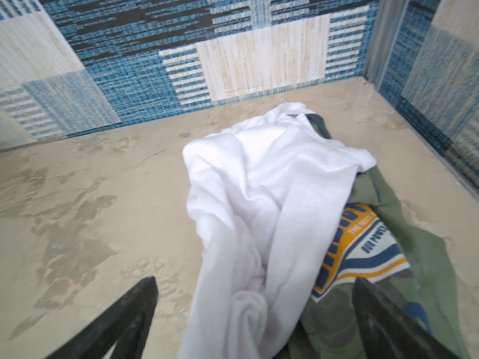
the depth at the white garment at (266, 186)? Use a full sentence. From the viewpoint of this photo, the white garment at (266, 186) is 21.0 centimetres away.
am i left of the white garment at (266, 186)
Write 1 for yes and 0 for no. 1
